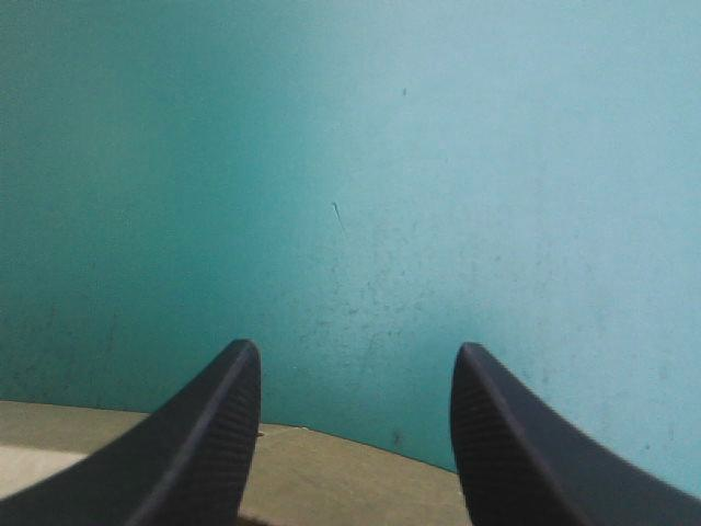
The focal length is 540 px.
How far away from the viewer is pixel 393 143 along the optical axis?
350mm

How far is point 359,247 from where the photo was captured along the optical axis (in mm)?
341

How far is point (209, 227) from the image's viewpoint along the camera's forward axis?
362 millimetres

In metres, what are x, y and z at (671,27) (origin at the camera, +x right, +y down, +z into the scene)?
(0.196, -0.127, 0.331)

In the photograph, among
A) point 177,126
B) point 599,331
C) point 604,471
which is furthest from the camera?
point 177,126

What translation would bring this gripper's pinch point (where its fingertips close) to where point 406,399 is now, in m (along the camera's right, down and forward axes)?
(0.032, 0.063, 0.195)

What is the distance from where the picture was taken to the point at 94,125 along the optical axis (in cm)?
39.4

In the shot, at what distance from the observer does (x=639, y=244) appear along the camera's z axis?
0.312 m

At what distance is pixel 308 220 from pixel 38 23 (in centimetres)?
27.3

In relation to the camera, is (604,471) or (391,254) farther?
(391,254)

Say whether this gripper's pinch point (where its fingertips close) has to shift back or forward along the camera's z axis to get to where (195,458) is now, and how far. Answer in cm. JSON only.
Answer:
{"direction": "back", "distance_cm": 4.5}

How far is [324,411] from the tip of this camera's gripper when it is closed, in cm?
21.6

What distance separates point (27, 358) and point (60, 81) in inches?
7.95

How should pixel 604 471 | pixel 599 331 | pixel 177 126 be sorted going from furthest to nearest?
1. pixel 177 126
2. pixel 599 331
3. pixel 604 471

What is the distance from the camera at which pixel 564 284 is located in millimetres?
315

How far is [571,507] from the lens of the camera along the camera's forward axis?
0.208 feet

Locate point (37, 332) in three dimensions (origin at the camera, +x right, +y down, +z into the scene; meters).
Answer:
(-0.210, 0.064, 0.368)

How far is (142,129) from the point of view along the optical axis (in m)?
0.387

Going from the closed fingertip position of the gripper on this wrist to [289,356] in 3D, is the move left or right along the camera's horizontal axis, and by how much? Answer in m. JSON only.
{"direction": "left", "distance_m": 0.038}

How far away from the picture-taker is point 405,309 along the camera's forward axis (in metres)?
0.328

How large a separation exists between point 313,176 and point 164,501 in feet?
0.986

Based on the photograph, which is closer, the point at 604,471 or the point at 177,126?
the point at 604,471

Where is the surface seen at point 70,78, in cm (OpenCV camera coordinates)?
(-20.7, -11.8, 40.6)

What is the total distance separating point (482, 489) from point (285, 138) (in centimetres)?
29.8

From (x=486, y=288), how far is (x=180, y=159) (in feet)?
0.731

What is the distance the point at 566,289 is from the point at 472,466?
0.767ft
